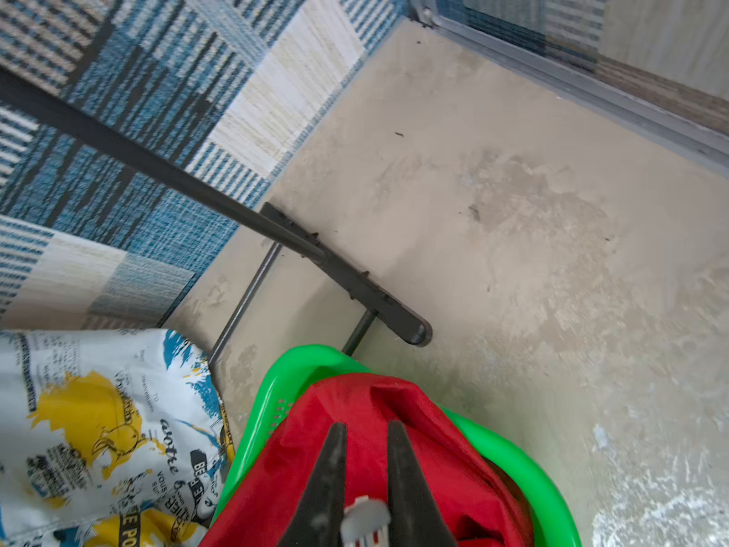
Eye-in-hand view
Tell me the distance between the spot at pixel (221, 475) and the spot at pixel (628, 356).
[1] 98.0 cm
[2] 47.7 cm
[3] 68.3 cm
2
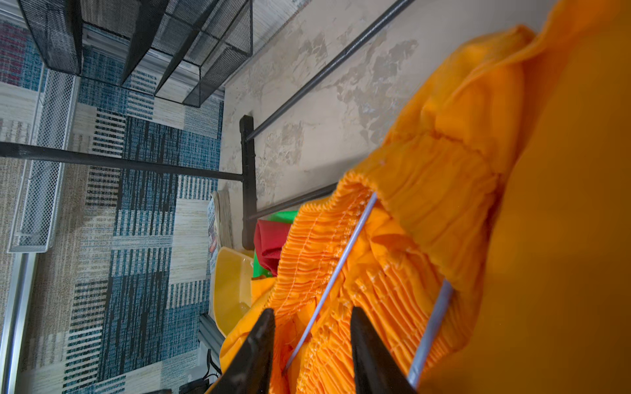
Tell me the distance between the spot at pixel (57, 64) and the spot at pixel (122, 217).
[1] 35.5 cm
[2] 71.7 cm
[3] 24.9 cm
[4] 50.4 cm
1
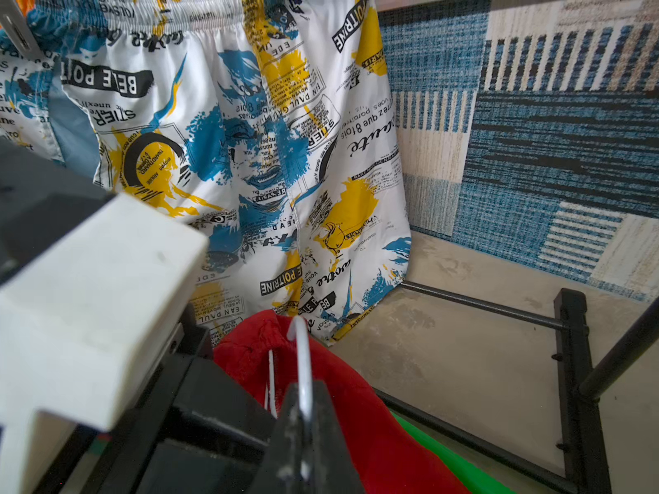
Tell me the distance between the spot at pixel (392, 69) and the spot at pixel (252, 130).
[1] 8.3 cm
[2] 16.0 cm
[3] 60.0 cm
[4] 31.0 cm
4
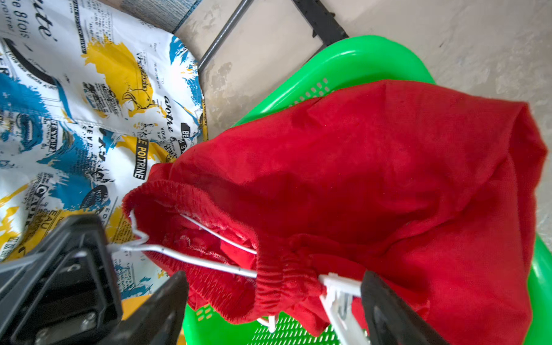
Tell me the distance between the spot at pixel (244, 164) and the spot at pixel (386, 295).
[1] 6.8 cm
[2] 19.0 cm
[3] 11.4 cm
2
